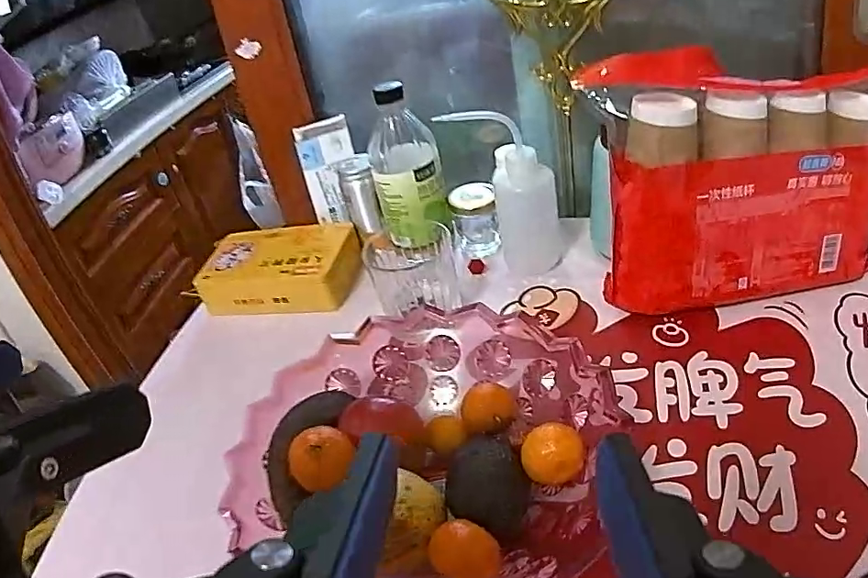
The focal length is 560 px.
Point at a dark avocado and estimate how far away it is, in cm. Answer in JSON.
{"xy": [490, 486], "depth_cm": 33.5}
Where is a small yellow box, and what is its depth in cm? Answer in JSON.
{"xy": [275, 271], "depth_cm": 56.8}
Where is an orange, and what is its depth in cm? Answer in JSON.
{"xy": [464, 552], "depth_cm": 29.8}
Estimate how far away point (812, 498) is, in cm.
33.8
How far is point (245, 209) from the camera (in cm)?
176.3
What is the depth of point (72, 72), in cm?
118.4
